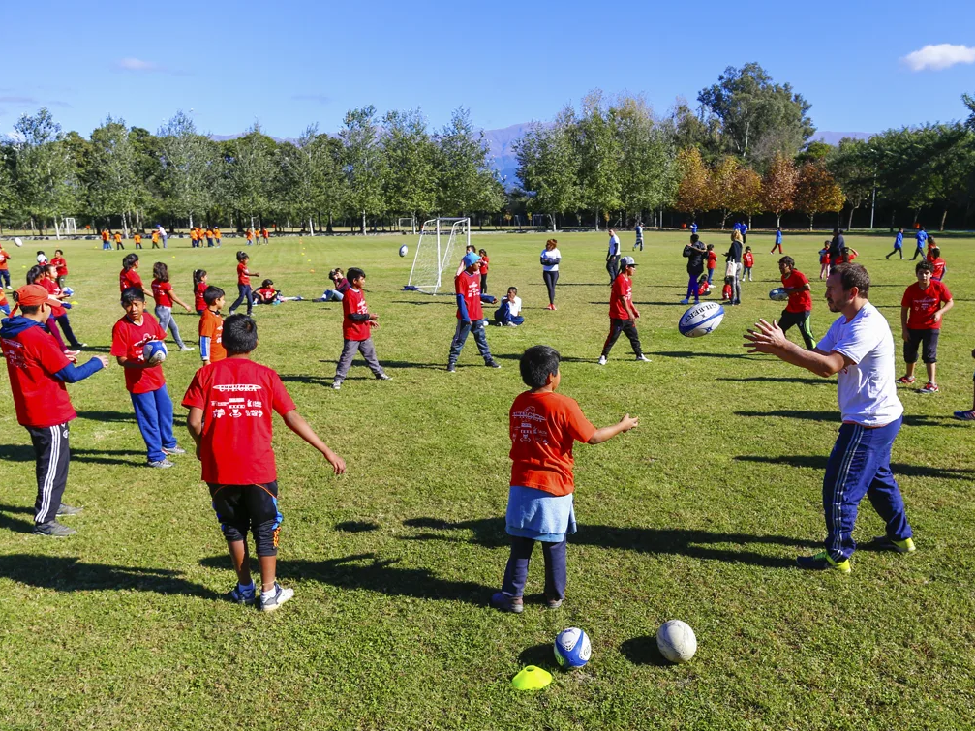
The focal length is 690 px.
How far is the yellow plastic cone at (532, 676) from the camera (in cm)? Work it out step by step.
Opposite edges: (511, 679), (552, 679)
Physical size ≈ 27.5 cm
Size in the image = 552 − 511 = 41 px
Distance from the camera = focal length × physical size / size in the image = 690 × 27.5 / 41 = 462.8 cm
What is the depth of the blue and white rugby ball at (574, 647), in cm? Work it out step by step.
Opposite edges: (571, 627), (571, 668)
Physical size ≈ 28.3 cm
Size in the image = 668 − 627 = 41 px
Distance from the camera = focal length × physical size / size in the image = 690 × 28.3 / 41 = 476.3 cm
